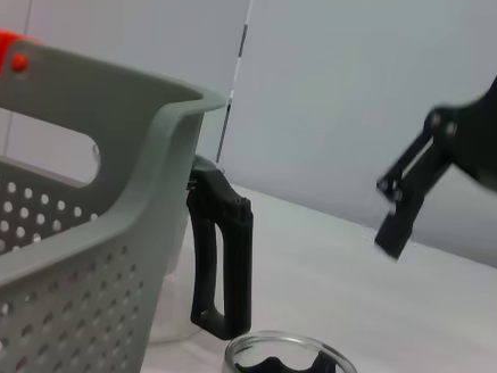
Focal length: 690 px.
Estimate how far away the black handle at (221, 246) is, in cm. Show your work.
Physical size ≈ 11.0 cm
Edges: (218, 170), (225, 339)
Apparent size = √((225 - 218)² + (339 - 170)²) = 169 px
Depth = focal length × physical size / apparent size = 690 × 11.0 / 169 = 44.9 cm
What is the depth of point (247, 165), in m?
0.907
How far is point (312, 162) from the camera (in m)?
0.883
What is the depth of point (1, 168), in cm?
35.2
